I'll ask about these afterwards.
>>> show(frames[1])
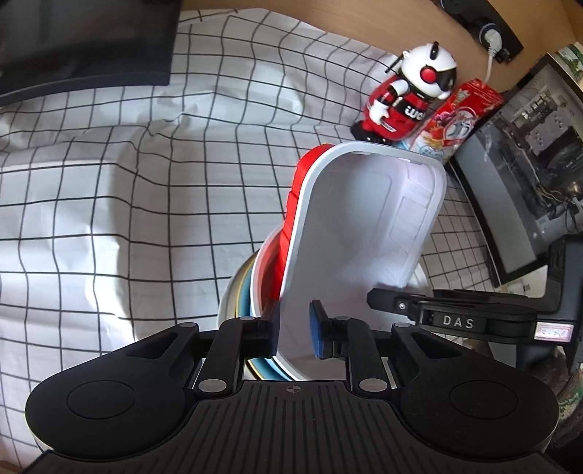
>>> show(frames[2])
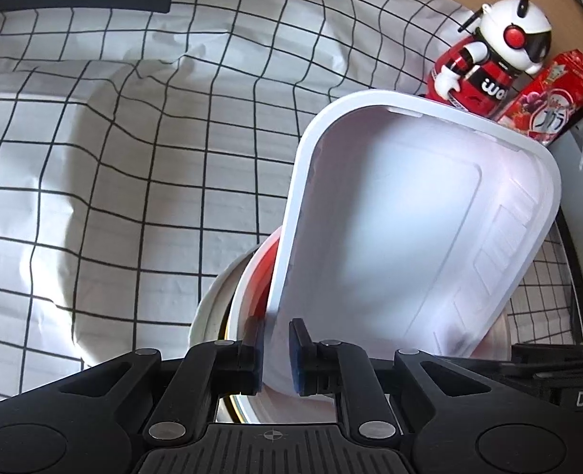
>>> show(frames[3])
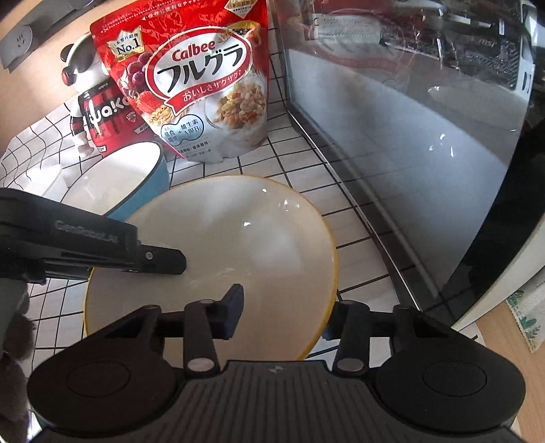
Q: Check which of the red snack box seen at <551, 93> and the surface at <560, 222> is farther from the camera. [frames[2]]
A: The surface at <560, 222>.
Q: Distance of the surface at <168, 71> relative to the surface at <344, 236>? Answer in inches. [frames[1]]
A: 10.4in.
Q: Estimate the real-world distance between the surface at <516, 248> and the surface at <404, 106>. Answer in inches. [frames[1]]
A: 15.1in.
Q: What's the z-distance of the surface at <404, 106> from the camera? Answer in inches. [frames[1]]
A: 14.9in.
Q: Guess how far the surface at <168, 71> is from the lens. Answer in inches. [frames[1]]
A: 9.4in.
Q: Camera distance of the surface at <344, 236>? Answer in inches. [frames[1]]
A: 6.4in.
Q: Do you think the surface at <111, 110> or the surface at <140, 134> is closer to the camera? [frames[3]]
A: The surface at <111, 110>.
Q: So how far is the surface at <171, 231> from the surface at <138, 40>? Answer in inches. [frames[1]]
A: 8.6in.
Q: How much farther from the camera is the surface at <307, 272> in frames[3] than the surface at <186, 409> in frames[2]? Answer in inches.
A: 2.3in.
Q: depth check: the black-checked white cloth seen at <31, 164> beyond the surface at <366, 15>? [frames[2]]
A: Nope.
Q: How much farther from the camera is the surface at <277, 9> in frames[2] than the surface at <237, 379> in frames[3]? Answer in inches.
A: 11.2in.
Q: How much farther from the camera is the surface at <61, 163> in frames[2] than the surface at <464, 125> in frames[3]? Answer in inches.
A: 5.7in.
